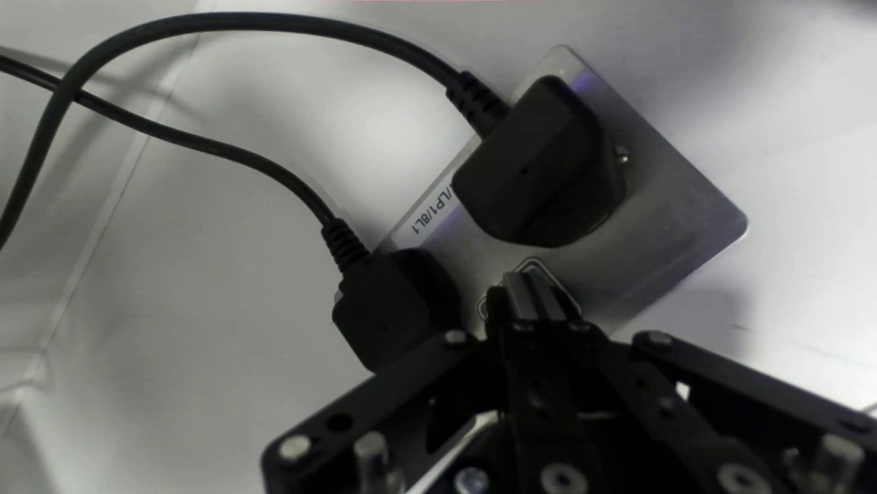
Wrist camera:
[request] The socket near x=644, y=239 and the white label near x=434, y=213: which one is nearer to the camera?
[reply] The socket.
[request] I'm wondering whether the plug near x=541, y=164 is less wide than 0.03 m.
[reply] No.
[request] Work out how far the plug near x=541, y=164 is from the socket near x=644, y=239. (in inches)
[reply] 1.8 in.
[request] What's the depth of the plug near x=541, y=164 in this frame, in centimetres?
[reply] 14.2 cm.
